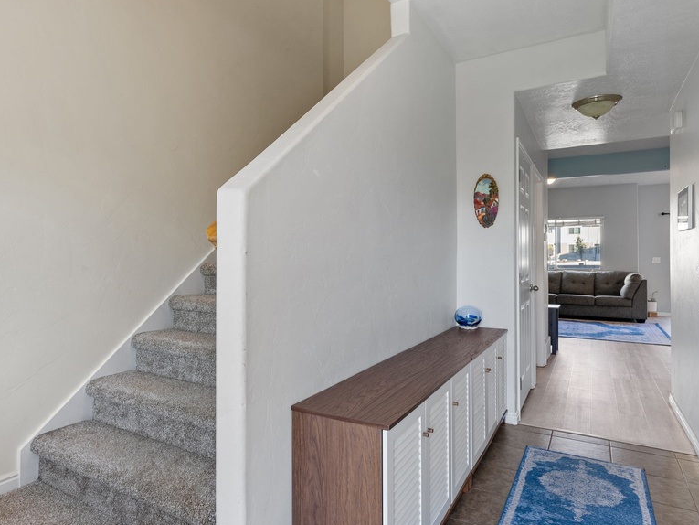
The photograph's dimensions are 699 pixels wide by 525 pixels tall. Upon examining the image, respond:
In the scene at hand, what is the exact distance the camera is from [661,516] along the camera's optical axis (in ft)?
7.68

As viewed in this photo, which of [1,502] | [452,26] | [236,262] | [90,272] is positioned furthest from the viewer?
[452,26]

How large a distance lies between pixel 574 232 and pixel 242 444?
10740 millimetres

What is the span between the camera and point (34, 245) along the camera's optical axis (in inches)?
79.8

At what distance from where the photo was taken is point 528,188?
422cm

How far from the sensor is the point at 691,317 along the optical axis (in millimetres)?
3179

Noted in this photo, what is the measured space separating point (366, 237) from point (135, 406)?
1302mm

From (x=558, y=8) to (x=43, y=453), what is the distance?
3.54 metres

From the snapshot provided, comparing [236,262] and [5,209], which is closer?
[236,262]

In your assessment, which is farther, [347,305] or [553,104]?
[553,104]

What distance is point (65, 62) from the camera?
7.00ft

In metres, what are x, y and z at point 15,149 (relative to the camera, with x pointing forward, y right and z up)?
(1.95, -1.43, 0.48)

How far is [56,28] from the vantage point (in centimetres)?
209

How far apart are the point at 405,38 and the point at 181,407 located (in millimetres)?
2192

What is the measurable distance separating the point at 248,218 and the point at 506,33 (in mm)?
2581

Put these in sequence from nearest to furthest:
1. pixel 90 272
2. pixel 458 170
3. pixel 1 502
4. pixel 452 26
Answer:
pixel 1 502, pixel 90 272, pixel 452 26, pixel 458 170

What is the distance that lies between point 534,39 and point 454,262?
1.58 metres

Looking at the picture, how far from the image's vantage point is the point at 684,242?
3382mm

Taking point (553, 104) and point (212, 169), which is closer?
point (212, 169)

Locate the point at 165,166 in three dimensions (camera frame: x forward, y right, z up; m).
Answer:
(2.69, -1.06, 0.55)

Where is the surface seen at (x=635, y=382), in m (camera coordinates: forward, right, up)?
(4.68, 2.65, -1.12)

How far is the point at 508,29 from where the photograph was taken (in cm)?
311

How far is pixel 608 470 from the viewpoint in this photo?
279 cm
